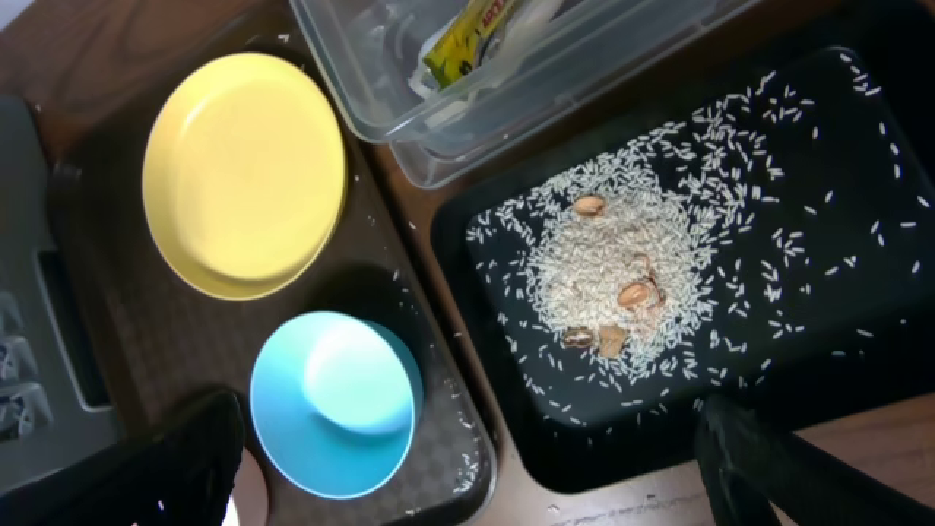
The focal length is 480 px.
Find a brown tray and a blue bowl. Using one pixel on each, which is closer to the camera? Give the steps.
Brown tray: pixel (177, 341), depth ≈ 39.4 cm
Blue bowl: pixel (336, 382), depth ≈ 34.8 cm
Comparison: 34.8 < 39.4
Answer: blue bowl
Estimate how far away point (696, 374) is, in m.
0.281
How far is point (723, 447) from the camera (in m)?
0.085
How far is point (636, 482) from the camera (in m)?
0.293
